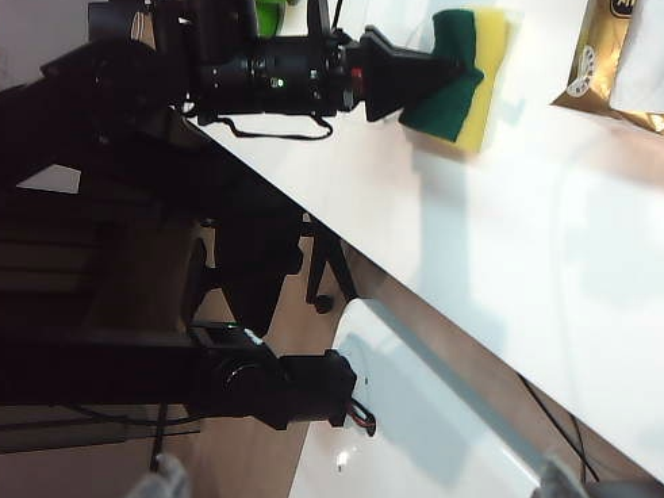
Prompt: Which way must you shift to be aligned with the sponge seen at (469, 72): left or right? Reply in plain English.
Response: Horizontally, the sponge seen at (469, 72) is offset from the gripper to the right.

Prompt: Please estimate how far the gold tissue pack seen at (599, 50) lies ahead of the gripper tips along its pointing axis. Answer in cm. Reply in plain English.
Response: Along the gripper's pointing direction, the gold tissue pack seen at (599, 50) lies ahead of the fingertips by 22.7 centimeters.

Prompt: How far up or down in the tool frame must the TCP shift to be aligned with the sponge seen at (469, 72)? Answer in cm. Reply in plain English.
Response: In the gripper frame, the vertical correction needed to align with the sponge seen at (469, 72) is 6.0 centimeters down.

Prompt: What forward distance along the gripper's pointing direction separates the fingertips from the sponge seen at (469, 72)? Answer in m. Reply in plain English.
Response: The approach-axis offset between the TCP and the sponge seen at (469, 72) is 0.389 meters.

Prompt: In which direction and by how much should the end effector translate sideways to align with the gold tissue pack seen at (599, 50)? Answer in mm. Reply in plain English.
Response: The lateral offset of the gold tissue pack seen at (599, 50) from the gripper fingertips is 86 millimeters to the right.

